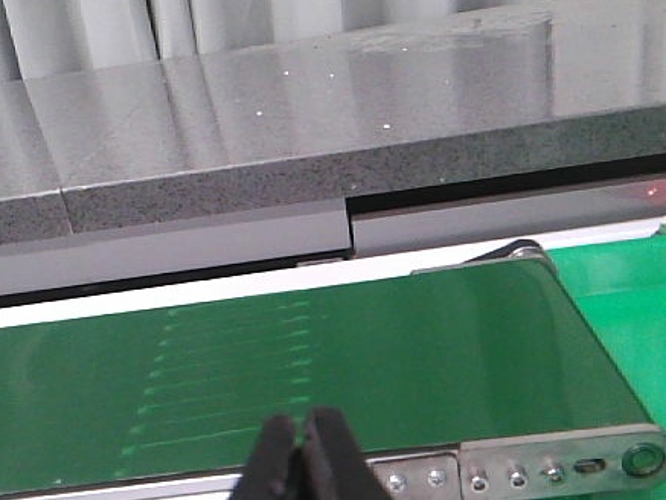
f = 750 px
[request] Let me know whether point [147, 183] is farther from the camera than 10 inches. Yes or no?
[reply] yes
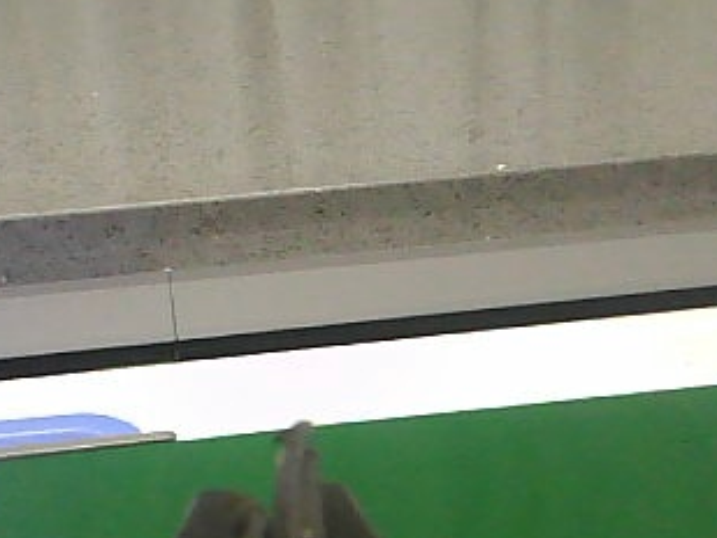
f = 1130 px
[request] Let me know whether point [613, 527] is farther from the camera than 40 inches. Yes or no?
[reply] no
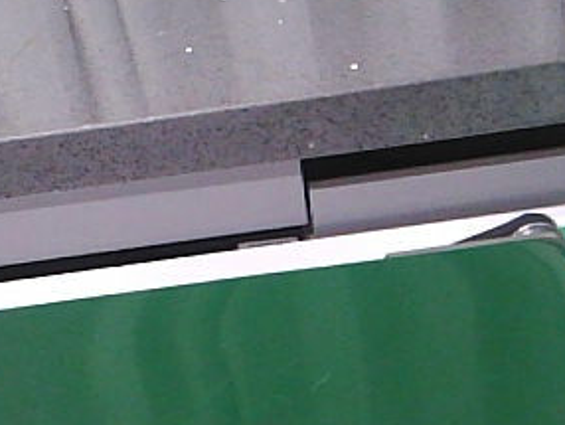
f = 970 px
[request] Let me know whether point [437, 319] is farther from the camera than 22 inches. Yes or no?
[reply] no
